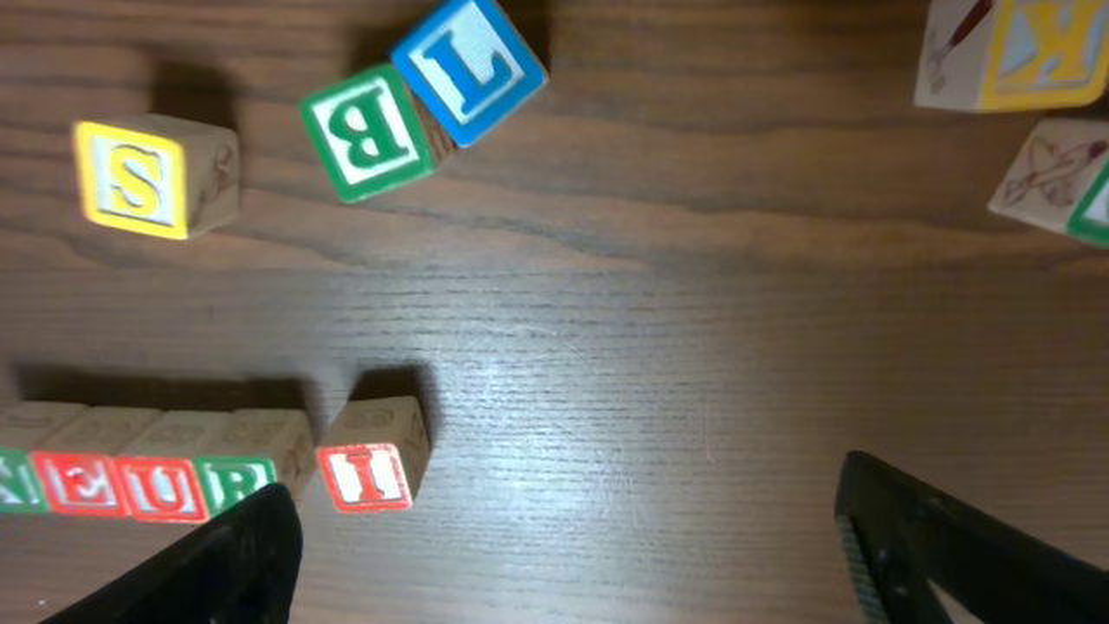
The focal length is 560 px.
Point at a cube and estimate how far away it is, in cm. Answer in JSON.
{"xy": [156, 158], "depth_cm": 15.8}
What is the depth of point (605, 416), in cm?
22.1
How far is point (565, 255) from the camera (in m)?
0.20
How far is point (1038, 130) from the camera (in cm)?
17.1
